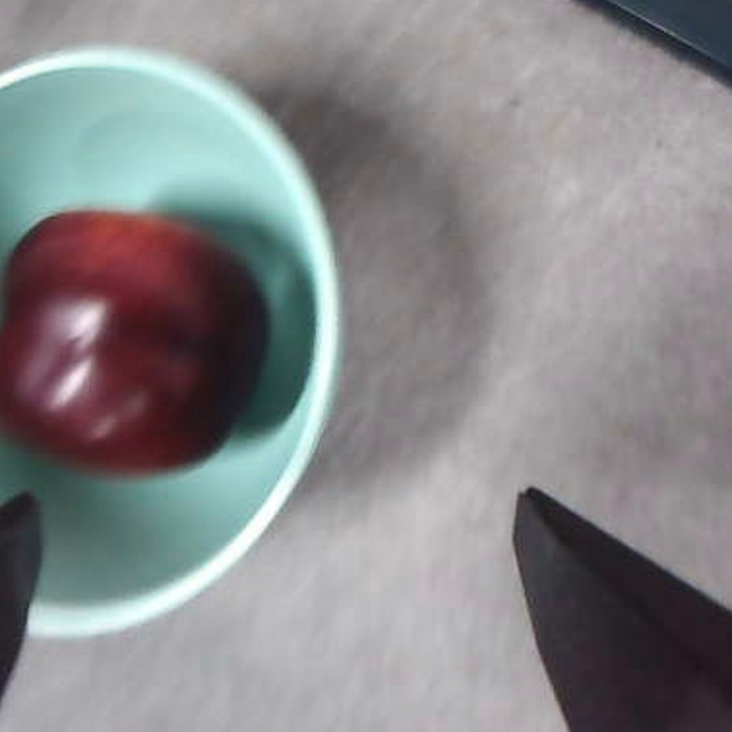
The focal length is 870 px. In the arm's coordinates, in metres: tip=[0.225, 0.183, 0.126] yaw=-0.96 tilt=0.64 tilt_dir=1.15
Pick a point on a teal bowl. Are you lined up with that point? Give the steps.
Teal bowl: at (82, 128)
Where the gripper would land if lowered vertically: (420, 498)
Error right in the image ≈ -0.068 m
Error up in the image ≈ 0.084 m
Image right, in the arm's axes = (cos(yaw), sin(yaw)) = (cos(-0.96), sin(-0.96)) = (0.574, -0.819)
Image up, in the arm's axes = (-sin(yaw), cos(yaw)) = (0.819, 0.574)
Move = error right × image right + error up × image up = -0.068 × (0.574, -0.819) + 0.084 × (0.819, 0.574) = (0.030, 0.104) m
New position = tip + move = (0.225, 0.183) + (0.030, 0.104) = (0.255, 0.287) m
Length of the move = √(0.030² + 0.104²) = 0.108 m
Lined up (within 0.02 m)? 0.108 ≥ 0.02, so no
